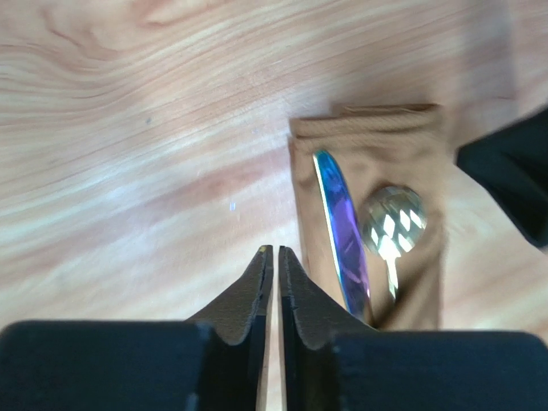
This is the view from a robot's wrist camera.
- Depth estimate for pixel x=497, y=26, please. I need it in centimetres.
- 22.2 centimetres
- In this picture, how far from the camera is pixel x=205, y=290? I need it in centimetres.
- 22.4 centimetres
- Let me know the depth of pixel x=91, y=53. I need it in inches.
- 7.3 inches
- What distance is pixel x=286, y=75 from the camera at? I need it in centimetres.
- 20.5 centimetres
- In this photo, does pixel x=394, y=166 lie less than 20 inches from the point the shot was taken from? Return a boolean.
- True
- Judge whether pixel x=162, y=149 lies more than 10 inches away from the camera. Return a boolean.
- False
